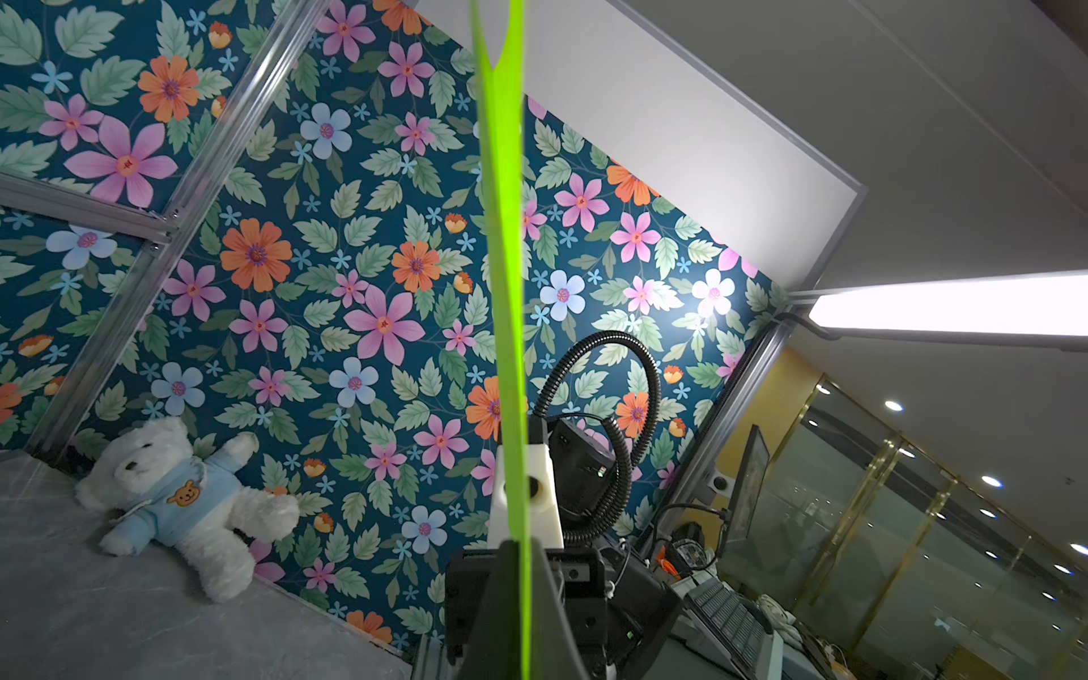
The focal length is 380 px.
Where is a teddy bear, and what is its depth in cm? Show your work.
Position in the image: (183, 499)
Opposite edges: (114, 440), (248, 549)
Apparent size = √((248 - 114)² + (549 - 440)²) = 173 px
Physical size ≈ 26.9 cm
Distance = focal length · physical size / apparent size = 380 · 26.9 / 173 = 59.1 cm
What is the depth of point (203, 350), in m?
0.68
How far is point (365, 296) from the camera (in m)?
0.70
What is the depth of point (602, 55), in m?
0.72
